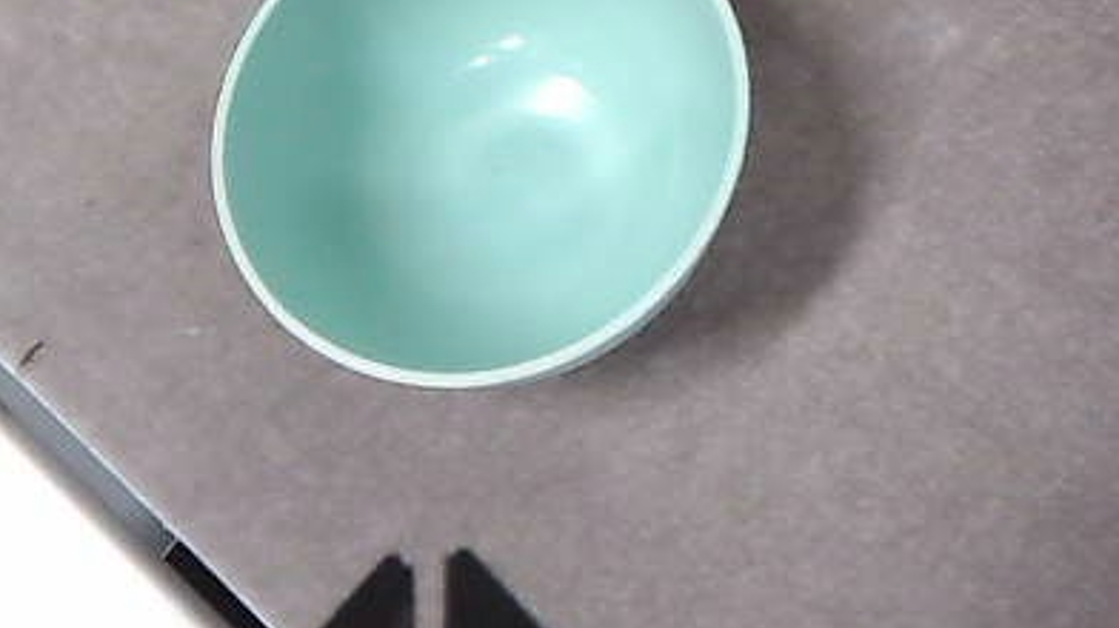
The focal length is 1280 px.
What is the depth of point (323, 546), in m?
0.32
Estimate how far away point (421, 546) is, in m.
0.31
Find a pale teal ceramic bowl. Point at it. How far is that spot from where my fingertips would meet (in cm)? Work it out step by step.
Where the fingertips would meet: at (432, 596), depth ≈ 12.3 cm
Pale teal ceramic bowl: at (486, 107), depth ≈ 33.6 cm
Ahead = object depth - fingertip depth = 33.6 - 12.3 = 21.3 cm
Right of the fingertips ≈ 1.6 cm
Down from the fingertips ≈ -7.7 cm
Total distance = √(ahead² + right² + down²) = √(21.3² + 1.6² + (-7.7)²) = 22.7 cm
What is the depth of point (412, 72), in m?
0.33
